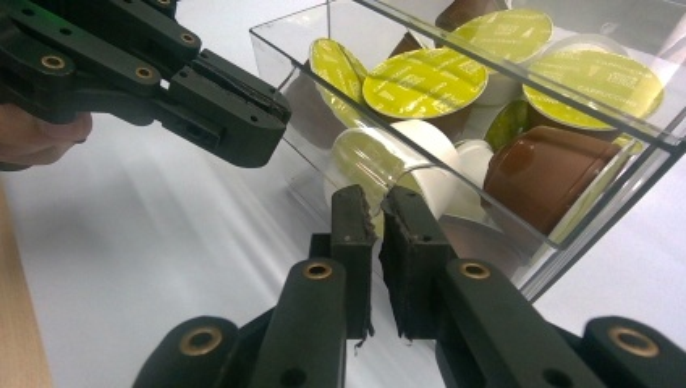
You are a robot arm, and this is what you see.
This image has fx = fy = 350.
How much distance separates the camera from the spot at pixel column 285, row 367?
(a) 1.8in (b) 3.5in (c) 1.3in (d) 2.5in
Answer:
(a)
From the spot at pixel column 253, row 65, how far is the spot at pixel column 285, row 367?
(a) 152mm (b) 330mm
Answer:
(b)
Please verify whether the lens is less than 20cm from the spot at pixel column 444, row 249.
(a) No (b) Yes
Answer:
(b)
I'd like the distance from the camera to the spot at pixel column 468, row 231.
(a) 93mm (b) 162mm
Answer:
(a)
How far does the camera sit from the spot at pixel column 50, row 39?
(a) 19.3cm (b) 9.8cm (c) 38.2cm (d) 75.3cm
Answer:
(b)
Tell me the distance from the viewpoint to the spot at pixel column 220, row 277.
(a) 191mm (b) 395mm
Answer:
(a)
